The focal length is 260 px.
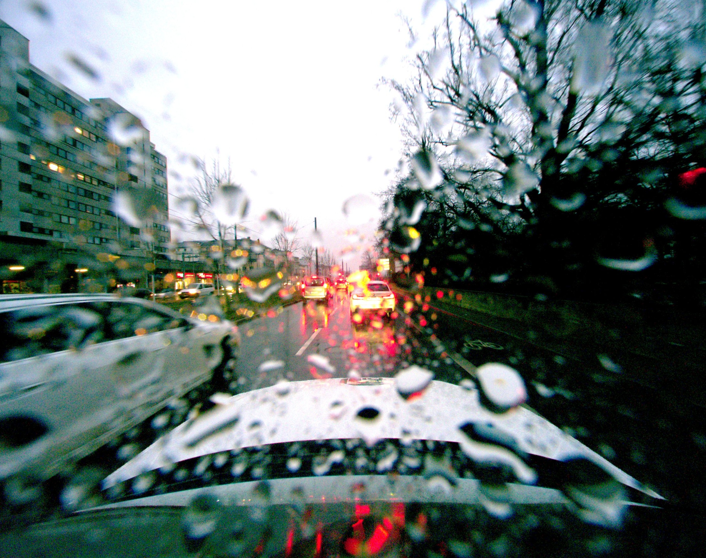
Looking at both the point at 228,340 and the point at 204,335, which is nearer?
the point at 204,335

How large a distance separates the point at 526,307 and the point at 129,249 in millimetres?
70996

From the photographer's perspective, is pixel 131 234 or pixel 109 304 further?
pixel 131 234

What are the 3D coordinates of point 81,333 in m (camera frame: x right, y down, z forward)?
(-2.18, 0.43, 2.08)

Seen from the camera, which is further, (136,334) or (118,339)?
(136,334)

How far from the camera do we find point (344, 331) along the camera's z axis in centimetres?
991

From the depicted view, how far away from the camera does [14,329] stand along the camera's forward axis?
69.7 inches

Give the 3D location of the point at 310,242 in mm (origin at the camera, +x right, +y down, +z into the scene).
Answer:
(-5563, -4093, 31245)

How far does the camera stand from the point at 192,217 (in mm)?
11236

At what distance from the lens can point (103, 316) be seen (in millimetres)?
2317

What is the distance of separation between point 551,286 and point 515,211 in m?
7.05

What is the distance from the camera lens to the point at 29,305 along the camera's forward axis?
189 cm

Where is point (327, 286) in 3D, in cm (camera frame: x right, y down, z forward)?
(-201, 58, 1760)

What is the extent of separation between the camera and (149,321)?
2.80 metres

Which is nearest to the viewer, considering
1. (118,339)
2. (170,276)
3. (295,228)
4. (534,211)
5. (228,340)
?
(118,339)

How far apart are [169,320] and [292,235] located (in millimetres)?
19880

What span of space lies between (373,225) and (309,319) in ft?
124

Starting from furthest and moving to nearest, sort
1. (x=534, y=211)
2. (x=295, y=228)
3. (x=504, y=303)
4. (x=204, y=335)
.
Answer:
1. (x=295, y=228)
2. (x=534, y=211)
3. (x=504, y=303)
4. (x=204, y=335)

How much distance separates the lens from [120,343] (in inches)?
95.2

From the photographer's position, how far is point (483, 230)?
14.3 m

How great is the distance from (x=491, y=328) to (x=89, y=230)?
2665 inches

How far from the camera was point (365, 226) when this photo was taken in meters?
52.5

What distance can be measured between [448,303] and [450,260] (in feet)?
11.2
